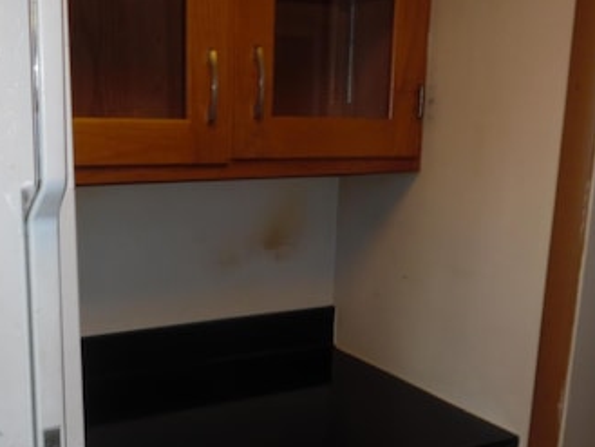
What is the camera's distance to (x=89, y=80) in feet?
3.86

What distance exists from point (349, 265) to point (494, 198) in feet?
1.58

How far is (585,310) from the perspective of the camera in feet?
3.96

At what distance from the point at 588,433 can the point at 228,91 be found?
2.74 ft

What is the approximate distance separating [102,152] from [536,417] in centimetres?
84

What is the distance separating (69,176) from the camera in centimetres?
80

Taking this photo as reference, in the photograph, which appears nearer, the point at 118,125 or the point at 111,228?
the point at 118,125

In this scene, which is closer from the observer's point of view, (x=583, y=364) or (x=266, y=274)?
(x=583, y=364)

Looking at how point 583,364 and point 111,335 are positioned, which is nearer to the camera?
point 583,364

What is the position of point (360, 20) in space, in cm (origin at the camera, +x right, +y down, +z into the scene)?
(11, -37, 144)

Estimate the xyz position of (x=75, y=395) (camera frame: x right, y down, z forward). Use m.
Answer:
(-0.26, 0.20, 0.84)

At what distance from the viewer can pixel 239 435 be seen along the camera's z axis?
1.33 meters

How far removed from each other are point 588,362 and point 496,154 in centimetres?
38

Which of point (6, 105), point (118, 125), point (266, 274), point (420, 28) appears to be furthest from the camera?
point (266, 274)

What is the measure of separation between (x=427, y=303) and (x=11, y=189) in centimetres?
95

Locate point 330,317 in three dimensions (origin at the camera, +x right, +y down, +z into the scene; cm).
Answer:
(8, 23, 180)

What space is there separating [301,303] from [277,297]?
67mm

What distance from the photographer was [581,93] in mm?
1183

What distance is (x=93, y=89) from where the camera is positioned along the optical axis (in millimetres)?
1181

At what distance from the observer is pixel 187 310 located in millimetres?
1623

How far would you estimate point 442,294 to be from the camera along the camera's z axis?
1475 mm

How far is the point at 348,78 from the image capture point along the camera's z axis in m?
1.44

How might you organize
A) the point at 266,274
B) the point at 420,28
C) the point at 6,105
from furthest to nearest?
1. the point at 266,274
2. the point at 420,28
3. the point at 6,105
